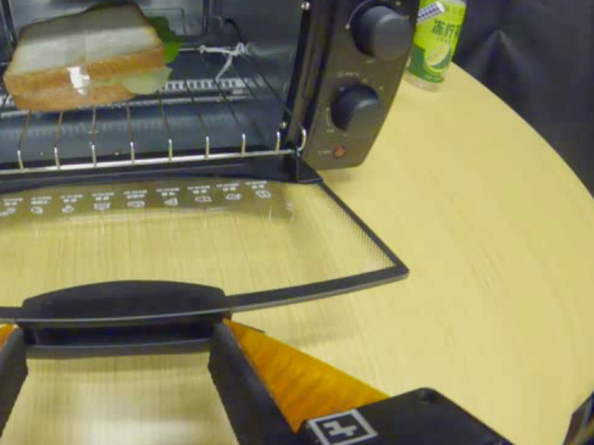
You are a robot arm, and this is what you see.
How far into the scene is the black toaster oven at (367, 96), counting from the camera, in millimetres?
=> 250
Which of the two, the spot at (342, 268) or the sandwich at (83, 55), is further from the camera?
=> spot at (342, 268)
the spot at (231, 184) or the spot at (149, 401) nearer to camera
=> spot at (149, 401)
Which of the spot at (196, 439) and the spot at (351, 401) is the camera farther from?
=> spot at (196, 439)
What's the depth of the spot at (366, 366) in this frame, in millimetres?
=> 226
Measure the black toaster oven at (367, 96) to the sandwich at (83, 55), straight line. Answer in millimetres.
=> 179
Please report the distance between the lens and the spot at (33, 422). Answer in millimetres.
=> 145
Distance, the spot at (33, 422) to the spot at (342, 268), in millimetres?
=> 210
